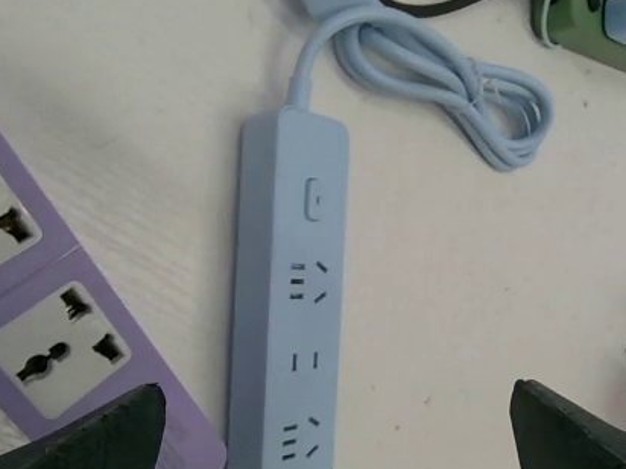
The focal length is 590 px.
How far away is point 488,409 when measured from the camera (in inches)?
15.38

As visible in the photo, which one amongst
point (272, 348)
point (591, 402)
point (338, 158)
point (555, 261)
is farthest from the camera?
point (591, 402)

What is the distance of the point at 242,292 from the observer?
25.6cm

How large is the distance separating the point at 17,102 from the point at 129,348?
93 millimetres

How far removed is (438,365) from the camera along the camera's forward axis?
358 millimetres

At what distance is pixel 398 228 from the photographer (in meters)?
0.336

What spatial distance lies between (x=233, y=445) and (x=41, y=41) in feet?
0.565

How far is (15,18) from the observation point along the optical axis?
220 millimetres

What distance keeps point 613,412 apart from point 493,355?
21.3 cm

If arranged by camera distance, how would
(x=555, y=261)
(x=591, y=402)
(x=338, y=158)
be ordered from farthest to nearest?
(x=591, y=402) → (x=555, y=261) → (x=338, y=158)

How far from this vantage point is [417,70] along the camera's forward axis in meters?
0.310

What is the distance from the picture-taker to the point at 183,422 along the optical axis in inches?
8.68

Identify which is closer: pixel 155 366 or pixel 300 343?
pixel 155 366

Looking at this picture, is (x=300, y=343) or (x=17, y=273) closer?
(x=17, y=273)

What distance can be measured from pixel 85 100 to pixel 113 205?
0.039 meters

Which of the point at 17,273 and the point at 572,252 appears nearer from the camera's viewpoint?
the point at 17,273

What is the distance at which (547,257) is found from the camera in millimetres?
438

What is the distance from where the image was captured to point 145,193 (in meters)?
0.246

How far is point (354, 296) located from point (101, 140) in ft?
0.479

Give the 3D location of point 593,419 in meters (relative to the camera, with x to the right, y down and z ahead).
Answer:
(0.054, 0.035, 0.106)

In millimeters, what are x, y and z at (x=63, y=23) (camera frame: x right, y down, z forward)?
(-89, -75, 229)

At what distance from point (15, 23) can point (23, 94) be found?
0.024 m

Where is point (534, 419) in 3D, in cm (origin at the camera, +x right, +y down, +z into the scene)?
(4.7, 4.0, 12.0)
